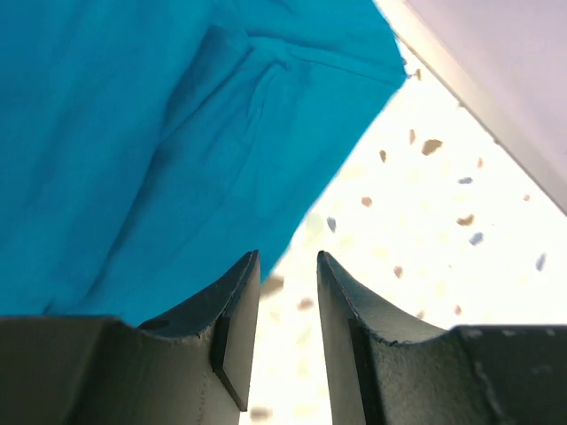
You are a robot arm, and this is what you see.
In the depth comparison of the wall near <514, 71> and the surface at <24, 70>, the closer one is the surface at <24, 70>.
The surface at <361, 329> sits 6.8 cm from the camera.
Between the surface at <271, 199> and the surface at <452, 250>, the nearer to the camera turns out to be the surface at <271, 199>.
The estimated distance from the surface at <271, 199> to the wall near <514, 71> is 22.3 cm.
Seen from the camera, the surface at <433, 256> lies at a depth of 29.0 cm.
